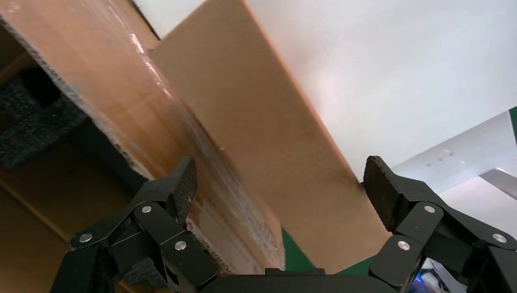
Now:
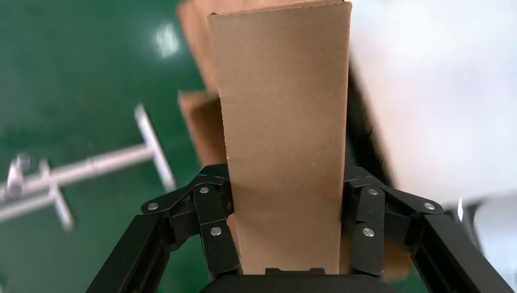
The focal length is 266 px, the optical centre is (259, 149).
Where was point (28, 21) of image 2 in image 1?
out of view
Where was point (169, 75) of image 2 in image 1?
out of view
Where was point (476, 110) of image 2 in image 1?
[334, 96]
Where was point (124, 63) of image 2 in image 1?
out of view
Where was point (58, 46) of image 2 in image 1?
out of view
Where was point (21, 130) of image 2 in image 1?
out of view
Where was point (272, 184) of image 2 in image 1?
moved
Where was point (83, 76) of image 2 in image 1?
out of view
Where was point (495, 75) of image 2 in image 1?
[346, 49]
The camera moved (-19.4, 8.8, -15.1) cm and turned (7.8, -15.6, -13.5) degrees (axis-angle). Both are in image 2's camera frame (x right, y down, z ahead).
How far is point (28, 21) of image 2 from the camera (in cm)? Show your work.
Same point in image 1: out of view, so can't triangulate
Depth ≈ 72.2 cm
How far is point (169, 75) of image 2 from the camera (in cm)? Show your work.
Same point in image 1: out of view, so can't triangulate
Depth ≈ 66.4 cm
